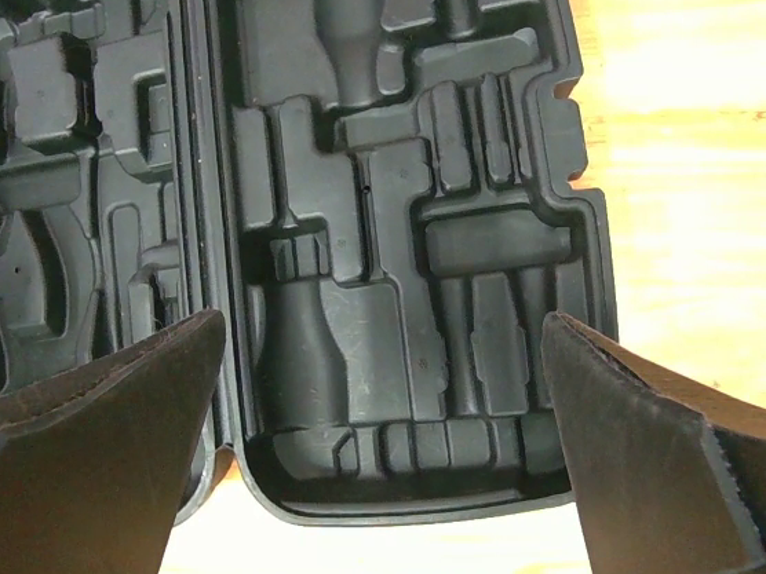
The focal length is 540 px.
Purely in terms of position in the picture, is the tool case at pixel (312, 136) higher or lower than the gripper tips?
Higher.
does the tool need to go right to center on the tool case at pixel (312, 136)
nope
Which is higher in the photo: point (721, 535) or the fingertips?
The fingertips.
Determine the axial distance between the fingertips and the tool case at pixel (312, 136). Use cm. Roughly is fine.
Approximately 9 centimeters.
